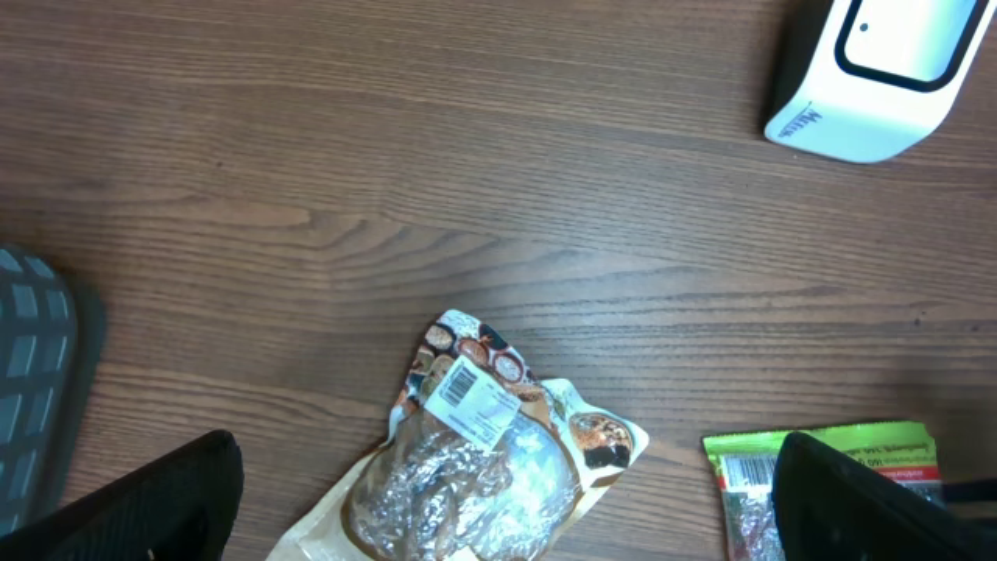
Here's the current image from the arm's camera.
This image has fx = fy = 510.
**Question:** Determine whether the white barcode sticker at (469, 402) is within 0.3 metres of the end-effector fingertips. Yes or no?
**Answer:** Yes.

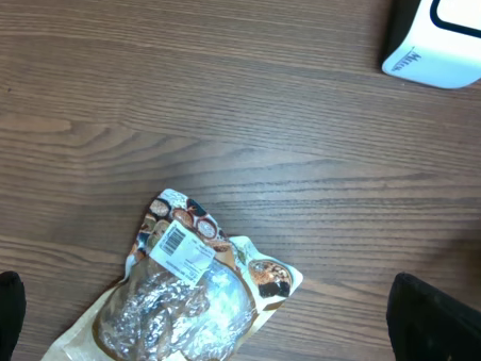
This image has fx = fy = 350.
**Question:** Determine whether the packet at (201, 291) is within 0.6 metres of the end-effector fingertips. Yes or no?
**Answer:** Yes.

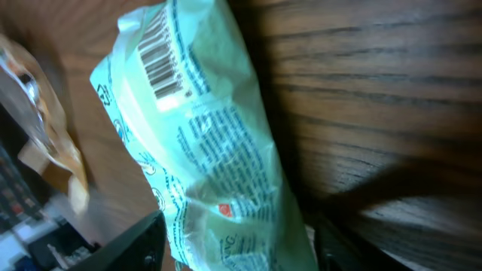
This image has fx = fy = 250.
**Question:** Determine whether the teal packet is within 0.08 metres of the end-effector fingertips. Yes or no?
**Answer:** Yes.

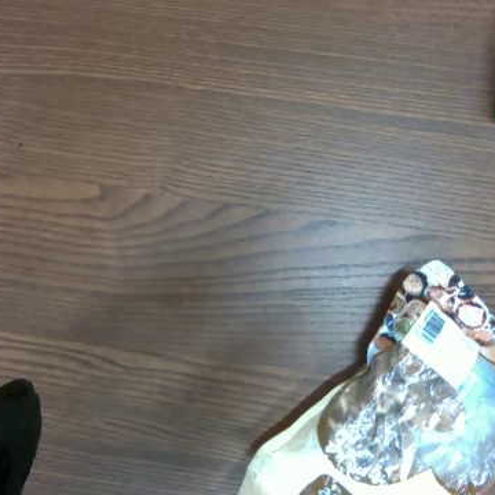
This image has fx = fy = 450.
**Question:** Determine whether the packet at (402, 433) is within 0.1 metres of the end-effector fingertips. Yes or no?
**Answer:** No.

